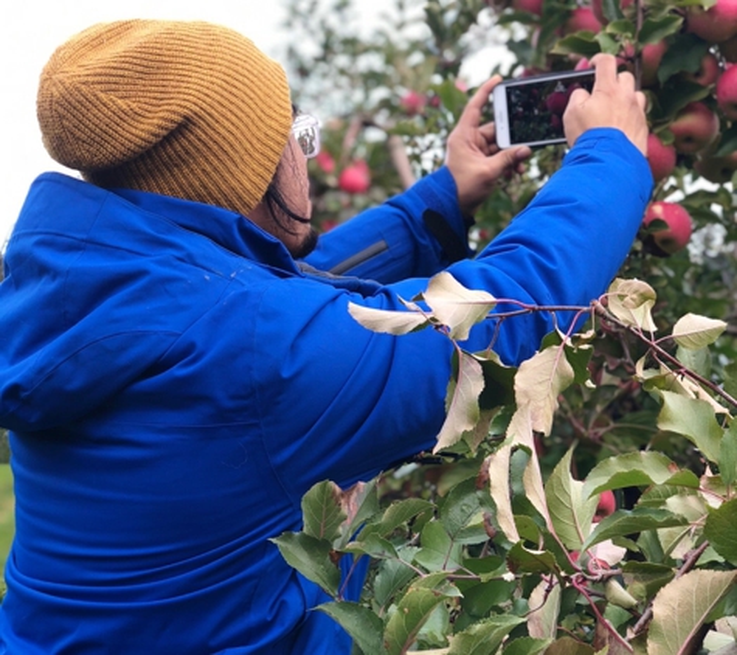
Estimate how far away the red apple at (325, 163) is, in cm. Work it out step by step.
Edge pixels: (319, 152), (333, 172)
True size ≈ 8.8 cm
Size in pixels = √((333 − 319)² + (172 − 152)²) = 24 px
Focal length ≈ 1020 px
Depth = focal length × true size / size in pixels = 1020 × 8.8 / 24 = 374.0 cm
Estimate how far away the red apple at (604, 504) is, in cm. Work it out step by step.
Edge pixels: (607, 490), (599, 521)
True size ≈ 4.9 cm
Size in pixels = √((607 − 599)² + (521 − 490)²) = 32 px
Depth = focal length × true size / size in pixels = 1020 × 4.9 / 32 = 156.2 cm
